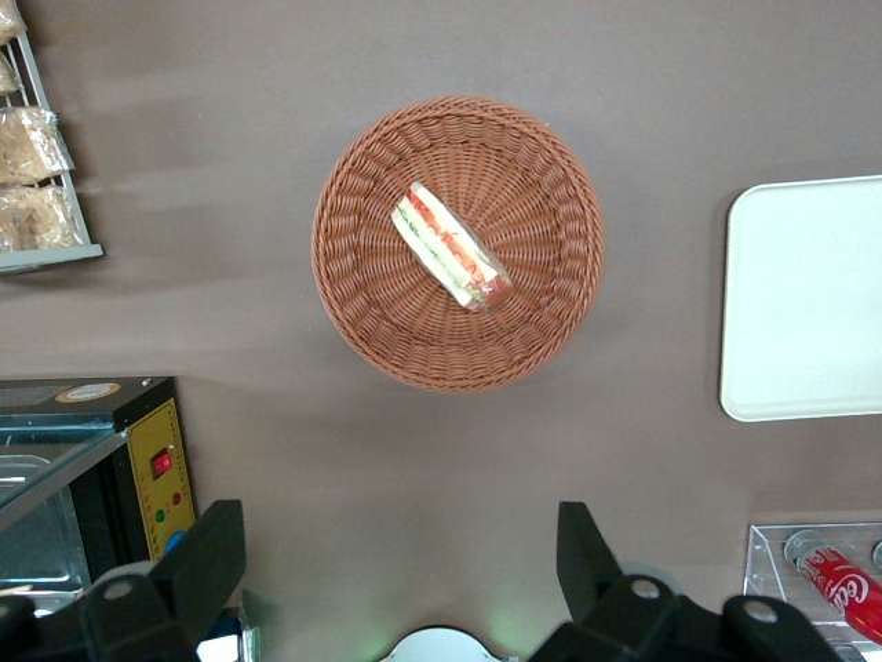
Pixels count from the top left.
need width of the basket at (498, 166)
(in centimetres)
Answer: 29.0 cm wide.
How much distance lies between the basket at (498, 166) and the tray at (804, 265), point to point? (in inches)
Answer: ~13.8 in
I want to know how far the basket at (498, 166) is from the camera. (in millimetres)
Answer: Roughly 554 mm from the viewpoint.
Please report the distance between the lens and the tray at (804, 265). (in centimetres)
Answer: Maybe 57.7 cm.
